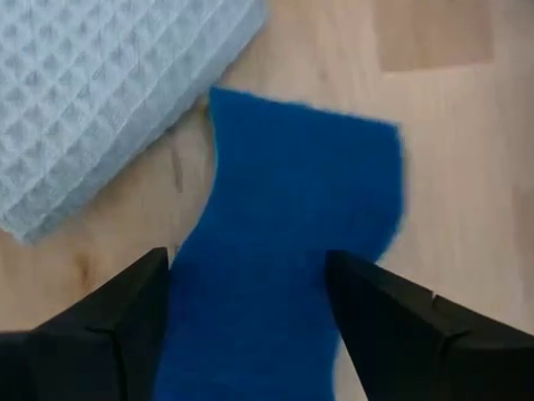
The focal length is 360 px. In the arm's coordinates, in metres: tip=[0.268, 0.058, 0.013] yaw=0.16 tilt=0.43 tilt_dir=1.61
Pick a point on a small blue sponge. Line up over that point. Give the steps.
Small blue sponge: at (295, 191)
Where the gripper would land: (250, 261)
Offset right in the image ≈ 0.015 m
Offset up in the image ≈ 0.023 m
Image right, in the arm's axes = (cos(yaw), sin(yaw)) = (cos(0.16), sin(0.16)) = (0.987, 0.159)
Image up, in the arm's axes = (-sin(yaw), cos(yaw)) = (-0.159, 0.987)
Move = offset right · image right + offset up · image up = 0.015 · (0.987, 0.159) + 0.023 · (-0.159, 0.987) = (0.011, 0.025) m
Target = tip + move = (0.268, 0.058) + (0.011, 0.025) = (0.279, 0.083) m
Length of the move = √(0.011² + 0.025²) = 0.027 m
Lined up to begin with (within 0.02 m)? 0.027 ≥ 0.02, so no
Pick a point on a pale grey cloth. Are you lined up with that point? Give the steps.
Pale grey cloth: at (50, 100)
Where the gripper would land: (250, 261)
Offset right in the image ≈ -0.054 m
Offset up in the image ≈ 0.042 m
Image right, in the arm's axes = (cos(yaw), sin(yaw)) = (cos(0.16), sin(0.16)) = (0.987, 0.159)
Image up, in the arm's axes = (-sin(yaw), cos(yaw)) = (-0.159, 0.987)
Move = offset right · image right + offset up · image up = -0.054 · (0.987, 0.159) + 0.042 · (-0.159, 0.987) = (-0.060, 0.033) m
Target = tip + move = (0.268, 0.058) + (-0.060, 0.033) = (0.208, 0.091) m
Length of the move = √((-0.060)² + 0.033²) = 0.068 m
Lined up (within 0.02 m)? 0.068 ≥ 0.02, so no
